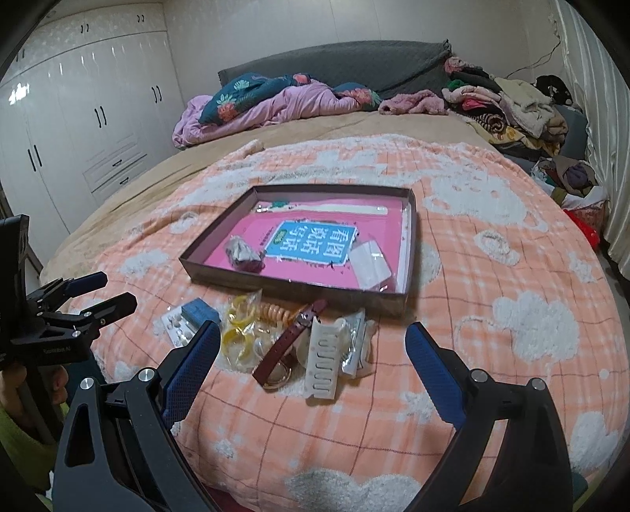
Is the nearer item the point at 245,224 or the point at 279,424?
the point at 279,424

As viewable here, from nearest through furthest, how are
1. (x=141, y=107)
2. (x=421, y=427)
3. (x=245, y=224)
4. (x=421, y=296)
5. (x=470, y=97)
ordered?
(x=421, y=427) < (x=421, y=296) < (x=245, y=224) < (x=470, y=97) < (x=141, y=107)

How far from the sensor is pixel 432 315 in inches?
8.97

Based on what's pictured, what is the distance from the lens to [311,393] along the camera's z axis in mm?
184

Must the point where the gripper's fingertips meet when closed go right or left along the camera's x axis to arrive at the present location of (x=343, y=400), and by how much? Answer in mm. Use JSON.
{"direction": "right", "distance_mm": 26}

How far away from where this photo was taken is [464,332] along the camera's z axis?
202 millimetres

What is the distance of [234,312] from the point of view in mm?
253

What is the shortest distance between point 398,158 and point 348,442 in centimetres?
64.1

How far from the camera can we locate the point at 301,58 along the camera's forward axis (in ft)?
5.211

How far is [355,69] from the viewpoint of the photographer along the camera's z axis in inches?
60.11

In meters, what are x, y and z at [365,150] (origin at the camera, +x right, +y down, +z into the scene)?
(0.158, -0.327, 0.666)

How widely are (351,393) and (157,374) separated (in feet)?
0.569

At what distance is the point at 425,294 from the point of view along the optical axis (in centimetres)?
24.9

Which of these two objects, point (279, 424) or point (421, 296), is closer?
point (279, 424)

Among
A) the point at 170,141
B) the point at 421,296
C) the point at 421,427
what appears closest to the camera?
the point at 421,427

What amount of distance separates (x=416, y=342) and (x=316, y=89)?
1.655 metres

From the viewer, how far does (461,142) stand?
0.625 m

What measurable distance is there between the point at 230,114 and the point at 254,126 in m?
0.196

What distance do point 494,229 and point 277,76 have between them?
220.6cm

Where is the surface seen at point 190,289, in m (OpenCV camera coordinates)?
(-0.178, 0.045, 0.317)

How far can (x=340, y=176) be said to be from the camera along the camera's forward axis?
52.9 cm

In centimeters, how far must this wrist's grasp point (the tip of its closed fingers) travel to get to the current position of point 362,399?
11.2

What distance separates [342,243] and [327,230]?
0.123 feet

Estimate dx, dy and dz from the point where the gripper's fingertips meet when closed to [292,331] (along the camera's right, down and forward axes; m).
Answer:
(-0.020, 0.028, 0.080)

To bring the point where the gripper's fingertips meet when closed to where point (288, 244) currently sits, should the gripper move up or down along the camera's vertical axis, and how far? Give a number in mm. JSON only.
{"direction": "up", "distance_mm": 58}

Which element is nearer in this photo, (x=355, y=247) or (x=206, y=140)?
(x=355, y=247)

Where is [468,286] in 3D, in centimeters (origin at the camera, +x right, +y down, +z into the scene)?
(18.2, 3.2, 23.9)
